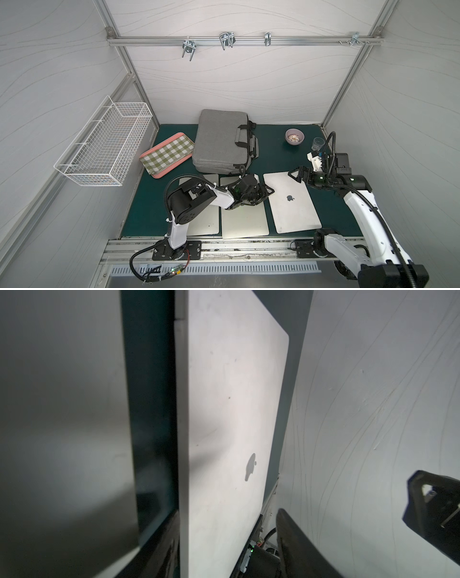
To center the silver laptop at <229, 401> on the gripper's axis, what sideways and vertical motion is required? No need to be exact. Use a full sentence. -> The sideways and vertical offset from the gripper's axis to the silver laptop at <229, 401> is 0cm right and 5cm up.
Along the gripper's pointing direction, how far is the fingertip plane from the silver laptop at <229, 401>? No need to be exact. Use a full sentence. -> Along the tool axis, the silver laptop at <229, 401> sits beyond the tool tip by 5cm.
